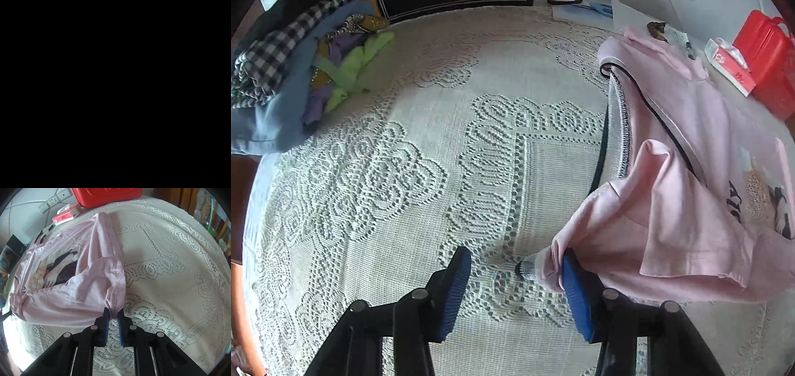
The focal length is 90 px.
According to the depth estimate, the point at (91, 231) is 0.205 m from the camera.
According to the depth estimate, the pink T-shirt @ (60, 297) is 0.145 m from the camera.
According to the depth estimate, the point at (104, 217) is 0.205 m from the camera.
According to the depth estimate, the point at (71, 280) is 0.148 m from the camera.
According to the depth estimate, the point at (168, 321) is 0.109 m from the camera.
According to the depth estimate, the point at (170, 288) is 0.126 m from the camera.
